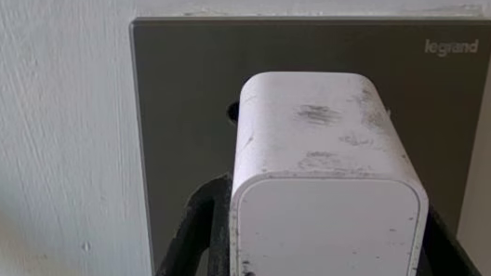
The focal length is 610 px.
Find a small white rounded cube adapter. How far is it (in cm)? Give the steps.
Pixel: (323, 255)
Endpoints: (231, 270), (416, 270)
Size in the image = 416 - 231 = 185 px
Actual size ≈ 3.0 cm
Distance = focal length * actual size / size in the image = 610 * 3.0 / 185 = 9.9 cm
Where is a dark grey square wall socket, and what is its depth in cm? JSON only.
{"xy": [460, 98], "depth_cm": 15.1}
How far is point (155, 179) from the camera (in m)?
0.16
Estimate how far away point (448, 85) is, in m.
0.15
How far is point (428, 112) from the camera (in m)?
0.15
